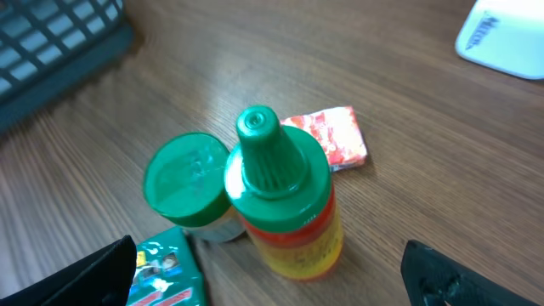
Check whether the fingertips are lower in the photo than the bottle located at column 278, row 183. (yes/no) Yes.
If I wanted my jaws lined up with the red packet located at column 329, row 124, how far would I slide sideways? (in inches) Should be 2.1 in right.
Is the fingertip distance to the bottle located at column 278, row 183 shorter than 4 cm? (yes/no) Yes.
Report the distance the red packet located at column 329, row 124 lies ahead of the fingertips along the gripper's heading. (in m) 0.172 m more.
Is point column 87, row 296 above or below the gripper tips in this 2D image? Point column 87, row 296 appears below the gripper tips in the 2D image.
